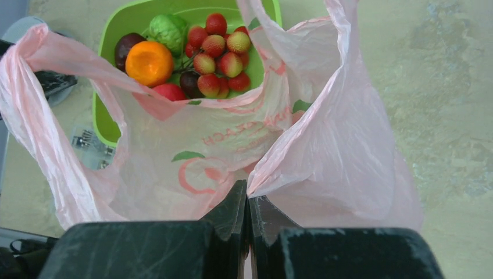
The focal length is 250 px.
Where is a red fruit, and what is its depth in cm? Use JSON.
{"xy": [216, 24], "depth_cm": 43.2}
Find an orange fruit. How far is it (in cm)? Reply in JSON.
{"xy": [149, 63], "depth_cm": 44.2}
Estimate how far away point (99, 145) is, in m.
0.54
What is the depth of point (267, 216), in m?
0.09
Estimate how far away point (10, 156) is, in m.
0.65
